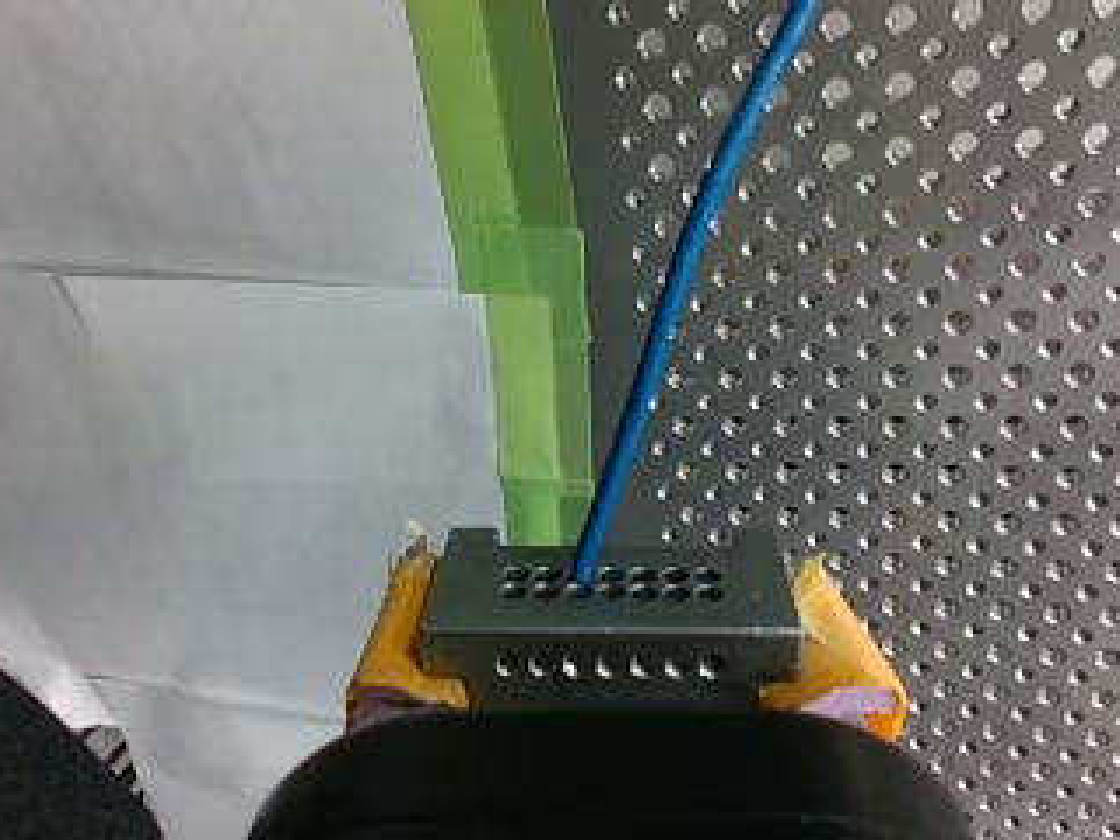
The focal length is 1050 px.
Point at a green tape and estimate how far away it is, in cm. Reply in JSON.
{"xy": [484, 61], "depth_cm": 36.8}
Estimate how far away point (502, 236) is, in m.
0.396
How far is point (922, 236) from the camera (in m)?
0.360
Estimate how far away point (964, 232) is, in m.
0.355
